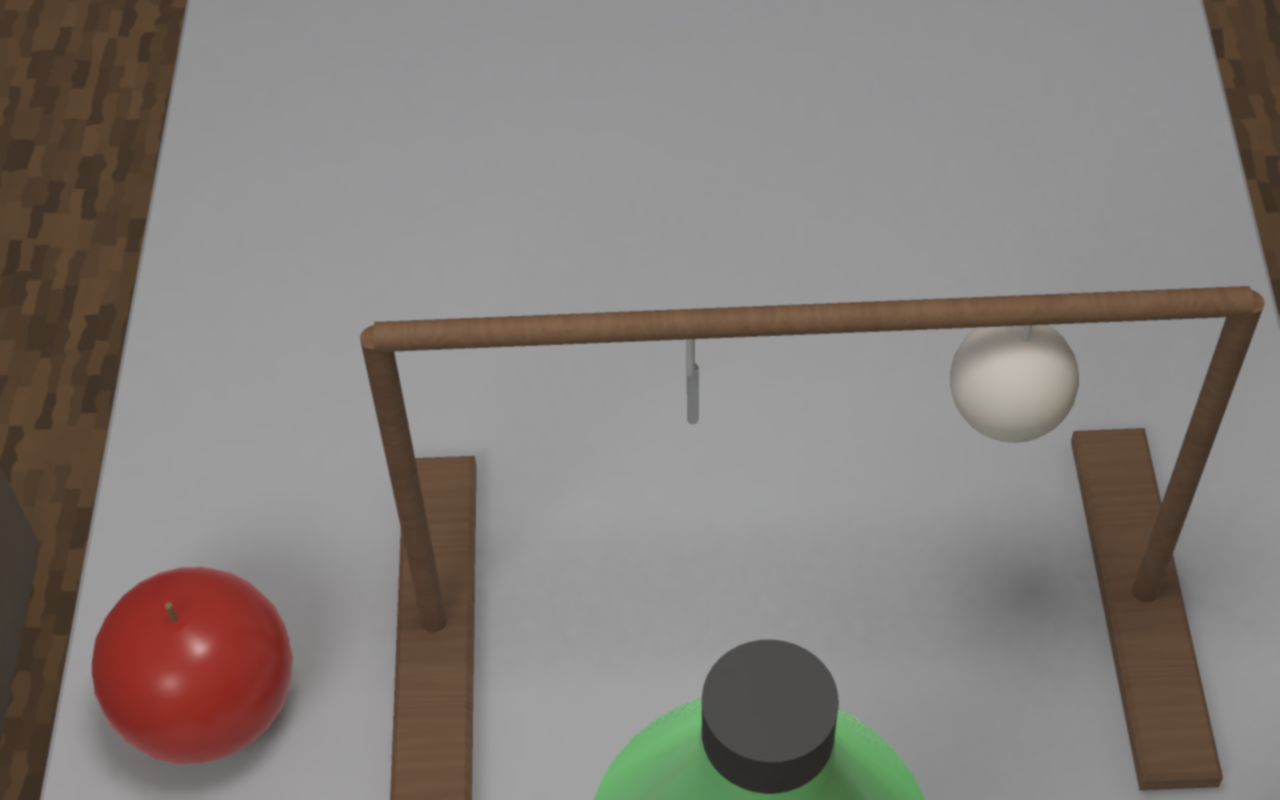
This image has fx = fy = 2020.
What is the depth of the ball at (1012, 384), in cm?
66.3
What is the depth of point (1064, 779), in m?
0.766
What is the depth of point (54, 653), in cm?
155.0
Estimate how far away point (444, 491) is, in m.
0.834
